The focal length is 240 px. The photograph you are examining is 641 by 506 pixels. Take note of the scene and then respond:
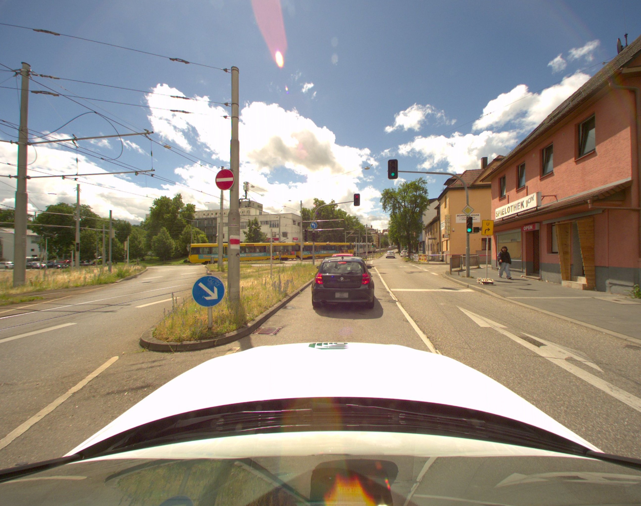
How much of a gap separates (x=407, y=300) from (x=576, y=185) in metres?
8.14

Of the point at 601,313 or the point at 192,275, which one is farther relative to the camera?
the point at 192,275

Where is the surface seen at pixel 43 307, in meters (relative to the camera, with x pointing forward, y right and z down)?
(7.48, -8.79, 1.71)

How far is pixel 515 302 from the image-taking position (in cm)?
692

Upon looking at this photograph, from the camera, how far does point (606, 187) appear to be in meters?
7.44

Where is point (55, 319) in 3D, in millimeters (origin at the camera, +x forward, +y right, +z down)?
(6119, -6871, 1708)

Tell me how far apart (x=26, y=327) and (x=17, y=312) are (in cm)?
228

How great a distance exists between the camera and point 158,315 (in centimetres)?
613

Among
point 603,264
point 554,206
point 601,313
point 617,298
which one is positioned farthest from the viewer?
point 554,206

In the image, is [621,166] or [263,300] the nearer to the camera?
[263,300]

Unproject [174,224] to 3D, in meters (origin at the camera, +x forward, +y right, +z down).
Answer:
(70.13, -43.96, -7.85)

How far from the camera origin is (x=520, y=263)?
513 inches

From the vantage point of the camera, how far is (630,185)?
706 cm

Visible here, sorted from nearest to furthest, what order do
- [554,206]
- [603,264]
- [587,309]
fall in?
[587,309], [603,264], [554,206]

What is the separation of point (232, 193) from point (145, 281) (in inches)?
469

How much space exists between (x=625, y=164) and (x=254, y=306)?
11581 millimetres

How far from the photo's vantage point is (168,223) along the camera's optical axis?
69254 millimetres

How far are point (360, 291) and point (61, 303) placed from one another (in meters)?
9.88

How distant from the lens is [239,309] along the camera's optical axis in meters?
5.58

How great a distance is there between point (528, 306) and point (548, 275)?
6411 mm

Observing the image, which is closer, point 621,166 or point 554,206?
point 621,166

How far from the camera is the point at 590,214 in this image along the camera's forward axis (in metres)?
8.40

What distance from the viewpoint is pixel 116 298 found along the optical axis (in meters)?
8.98
